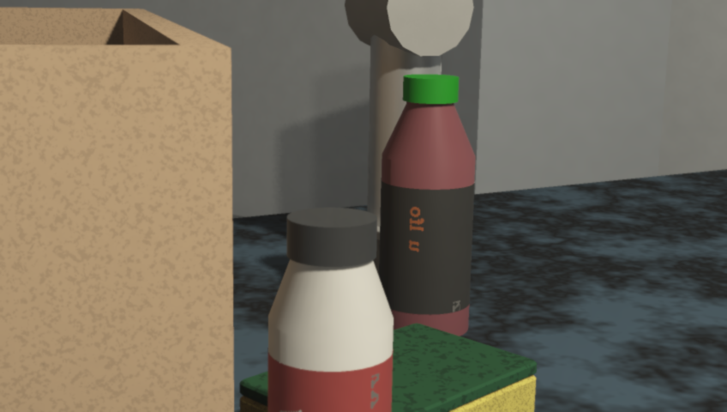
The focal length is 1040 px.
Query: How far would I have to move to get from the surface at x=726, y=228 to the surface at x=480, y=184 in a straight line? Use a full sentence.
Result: Measured in 3D, the distance from the surface at x=726, y=228 to the surface at x=480, y=184 is 1.07 m.
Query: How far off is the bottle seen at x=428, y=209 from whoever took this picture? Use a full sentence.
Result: The range from the camera to the bottle seen at x=428, y=209 is 0.55 m.
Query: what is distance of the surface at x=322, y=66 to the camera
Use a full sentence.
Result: Looking through the camera, the surface at x=322, y=66 is about 3.44 m away.
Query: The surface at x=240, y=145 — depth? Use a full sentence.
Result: The surface at x=240, y=145 is at a depth of 3.69 m.
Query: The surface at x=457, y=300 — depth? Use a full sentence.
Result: The estimated depth of the surface at x=457, y=300 from the camera is 0.57 m.
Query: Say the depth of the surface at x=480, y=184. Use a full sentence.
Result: The range from the camera to the surface at x=480, y=184 is 1.91 m.
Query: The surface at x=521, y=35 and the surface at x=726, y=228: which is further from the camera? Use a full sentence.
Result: Depth comparison of the surface at x=521, y=35 and the surface at x=726, y=228: the farther is the surface at x=521, y=35.
